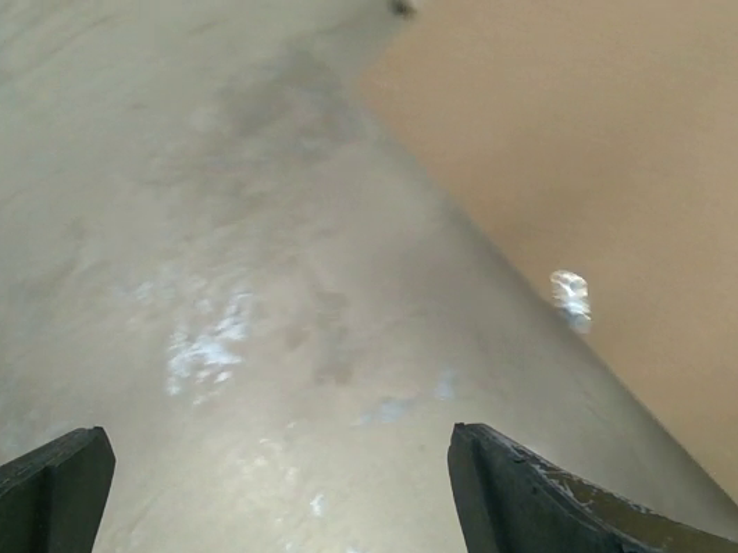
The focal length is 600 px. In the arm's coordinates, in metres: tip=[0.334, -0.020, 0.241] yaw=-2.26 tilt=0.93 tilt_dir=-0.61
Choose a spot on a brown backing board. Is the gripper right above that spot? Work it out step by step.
Brown backing board: pixel (653, 138)
Spot straight below the gripper: (338, 412)
Gap right in the picture ~ 0.123 m
Gap up in the picture ~ 0.101 m
Picture right, in the arm's axes = (cos(yaw), sin(yaw)) = (cos(-2.26), sin(-2.26)) = (-0.636, -0.772)
Picture up, in the arm's axes = (-sin(yaw), cos(yaw)) = (0.772, -0.636)
Move = gap right * picture right + gap up * picture up = 0.123 * (-0.636, -0.772) + 0.101 * (0.772, -0.636) = (0.000, -0.159) m
New position = tip + move = (0.334, -0.020) + (0.000, -0.159) = (0.334, -0.179) m
Distance to move = sqrt(0.000**2 + (-0.159)**2) = 0.159 m
Lined up (within 0.02 m)? 0.159 >= 0.02, so no
